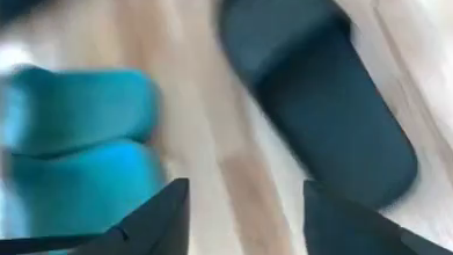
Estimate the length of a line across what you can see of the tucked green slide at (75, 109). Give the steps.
True span ~ 7.7 cm
Edge pixels: (75, 72), (75, 150)
Apparent span = 150 - 72 = 78 px
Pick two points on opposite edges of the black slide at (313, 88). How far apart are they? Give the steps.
True span ~ 8.4 cm
Edge pixels: (270, 119), (357, 57)
Apparent span = sqrt((357 - 270)**2 + (119 - 57)**2) = 107 px
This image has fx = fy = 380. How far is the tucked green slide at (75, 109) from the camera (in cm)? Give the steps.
Distance = focal length * true span / apparent span = 380 * 7.7 / 78 = 37.5 cm
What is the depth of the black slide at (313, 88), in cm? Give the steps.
Distance = focal length * true span / apparent span = 380 * 8.4 / 107 = 29.8 cm
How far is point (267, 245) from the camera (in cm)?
31.5
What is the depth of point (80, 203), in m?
0.348
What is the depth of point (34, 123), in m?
0.362
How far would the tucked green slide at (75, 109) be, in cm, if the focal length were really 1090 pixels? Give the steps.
Distance = focal length * true span / apparent span = 1090 * 7.7 / 78 = 107.6 cm
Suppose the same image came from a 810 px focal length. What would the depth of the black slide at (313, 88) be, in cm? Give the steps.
Distance = focal length * true span / apparent span = 810 * 8.4 / 107 = 63.6 cm
